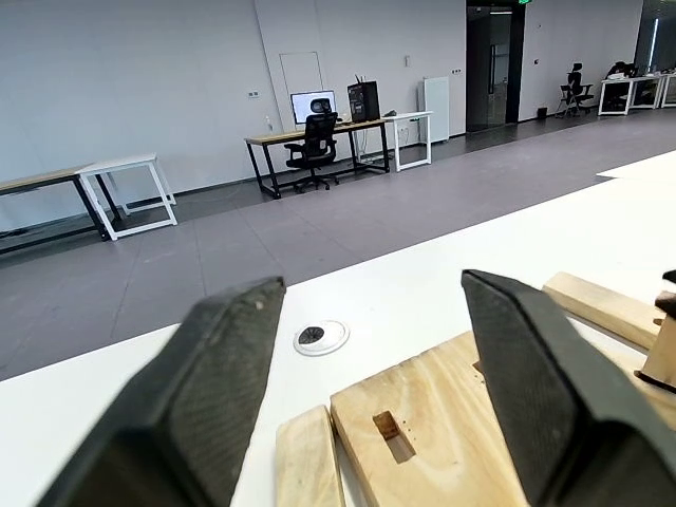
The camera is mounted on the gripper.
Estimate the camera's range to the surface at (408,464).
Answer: 17.5 centimeters.
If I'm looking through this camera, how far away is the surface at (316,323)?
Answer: 37.2 centimeters.
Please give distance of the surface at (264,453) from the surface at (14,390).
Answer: 31.9 centimeters.
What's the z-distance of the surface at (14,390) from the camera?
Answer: 33.4 centimeters.
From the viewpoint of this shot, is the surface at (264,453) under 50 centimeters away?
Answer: Yep.
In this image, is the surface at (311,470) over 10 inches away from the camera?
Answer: Nope.
